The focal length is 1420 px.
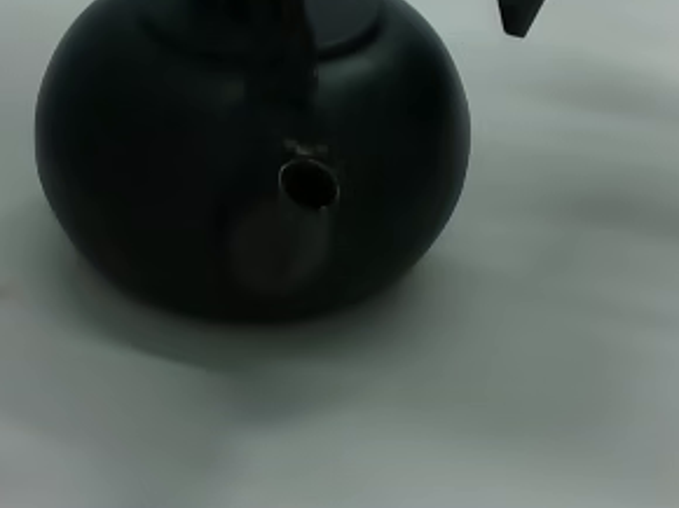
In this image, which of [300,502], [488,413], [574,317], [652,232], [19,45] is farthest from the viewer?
[19,45]

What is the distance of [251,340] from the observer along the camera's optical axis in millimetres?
429

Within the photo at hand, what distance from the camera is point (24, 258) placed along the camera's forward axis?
455 mm

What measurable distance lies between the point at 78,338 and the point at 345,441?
0.288ft

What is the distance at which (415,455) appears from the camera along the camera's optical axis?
39.4 cm

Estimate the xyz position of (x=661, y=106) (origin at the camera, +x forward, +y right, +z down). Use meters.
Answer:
(0.576, 0.125, -0.058)

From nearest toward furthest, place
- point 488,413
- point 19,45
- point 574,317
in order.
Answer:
point 488,413, point 574,317, point 19,45

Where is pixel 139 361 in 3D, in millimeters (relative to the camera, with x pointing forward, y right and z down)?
(417, -59, 32)

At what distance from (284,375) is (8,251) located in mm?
106

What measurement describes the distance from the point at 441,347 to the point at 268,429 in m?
0.066

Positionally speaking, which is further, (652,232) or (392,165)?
(652,232)

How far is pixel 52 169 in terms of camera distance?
42.6 cm

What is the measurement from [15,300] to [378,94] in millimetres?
131

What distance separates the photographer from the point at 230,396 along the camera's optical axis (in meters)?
0.407

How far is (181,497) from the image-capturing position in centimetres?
37.2

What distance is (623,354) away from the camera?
441mm

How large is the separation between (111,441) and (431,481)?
0.284ft

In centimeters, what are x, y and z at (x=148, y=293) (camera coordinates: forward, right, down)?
(43.0, -5.8, 1.2)

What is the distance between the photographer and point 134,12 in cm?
41.8

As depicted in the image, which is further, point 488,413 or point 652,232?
point 652,232

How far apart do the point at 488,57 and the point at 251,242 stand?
24.1 centimetres

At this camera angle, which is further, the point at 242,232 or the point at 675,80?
the point at 675,80

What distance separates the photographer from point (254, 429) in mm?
396
